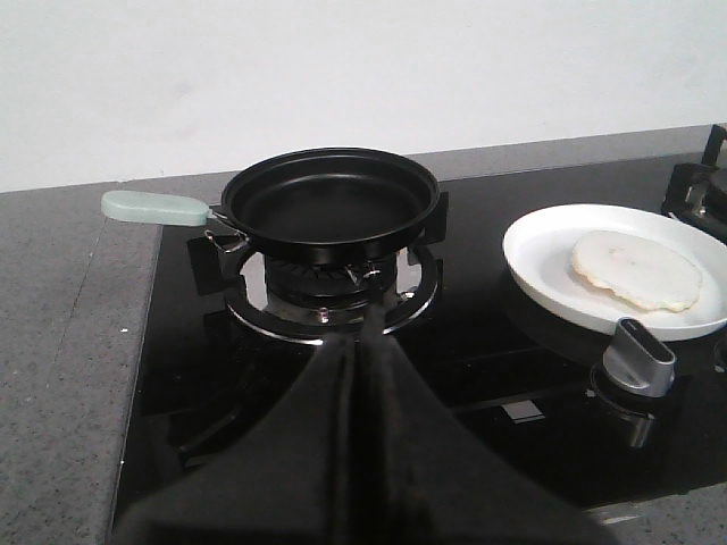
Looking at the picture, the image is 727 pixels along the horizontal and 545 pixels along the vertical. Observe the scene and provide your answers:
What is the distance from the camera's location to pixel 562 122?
769mm

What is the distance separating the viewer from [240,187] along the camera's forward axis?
0.45 meters

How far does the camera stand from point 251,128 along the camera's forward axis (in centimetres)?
67.2

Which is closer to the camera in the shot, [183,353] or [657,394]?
[657,394]

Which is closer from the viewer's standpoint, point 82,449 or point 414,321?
point 82,449

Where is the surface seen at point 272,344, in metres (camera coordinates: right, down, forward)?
(-0.067, 0.070, 0.403)

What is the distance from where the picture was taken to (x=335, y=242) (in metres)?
0.36

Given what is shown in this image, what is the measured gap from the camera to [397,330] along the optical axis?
0.41 metres

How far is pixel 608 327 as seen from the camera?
1.310 ft

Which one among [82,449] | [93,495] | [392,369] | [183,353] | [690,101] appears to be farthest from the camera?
[690,101]

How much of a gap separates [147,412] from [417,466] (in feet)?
1.07

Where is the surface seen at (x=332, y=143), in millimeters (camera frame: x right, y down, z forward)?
(-41, -132, 706)

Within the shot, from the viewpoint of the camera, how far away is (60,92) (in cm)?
60.1

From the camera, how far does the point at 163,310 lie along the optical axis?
1.455 feet

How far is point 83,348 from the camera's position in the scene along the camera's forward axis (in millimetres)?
409

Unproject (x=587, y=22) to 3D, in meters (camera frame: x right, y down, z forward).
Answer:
(0.278, -0.280, 0.699)

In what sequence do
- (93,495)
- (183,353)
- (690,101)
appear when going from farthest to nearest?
(690,101) > (183,353) > (93,495)

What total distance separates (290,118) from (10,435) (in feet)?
1.47

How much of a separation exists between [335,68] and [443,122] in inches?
6.32

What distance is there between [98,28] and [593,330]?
55.3cm

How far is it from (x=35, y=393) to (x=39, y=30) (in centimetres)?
38.8

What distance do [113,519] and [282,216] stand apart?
0.24 metres
